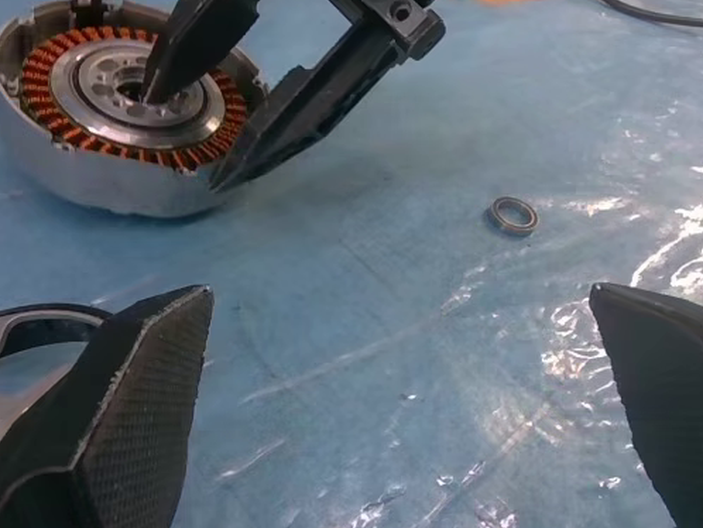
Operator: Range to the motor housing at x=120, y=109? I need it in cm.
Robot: Approx. 18.8 centimeters
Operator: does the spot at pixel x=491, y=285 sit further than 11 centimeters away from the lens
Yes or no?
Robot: Yes
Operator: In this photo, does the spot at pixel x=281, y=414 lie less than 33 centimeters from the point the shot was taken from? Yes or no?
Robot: Yes
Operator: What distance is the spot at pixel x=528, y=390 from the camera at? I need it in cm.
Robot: Approx. 16.8 centimeters
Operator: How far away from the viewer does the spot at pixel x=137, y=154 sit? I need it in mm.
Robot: Approx. 181 millimeters
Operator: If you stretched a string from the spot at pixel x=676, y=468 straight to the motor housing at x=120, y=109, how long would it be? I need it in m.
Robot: Approx. 0.187 meters
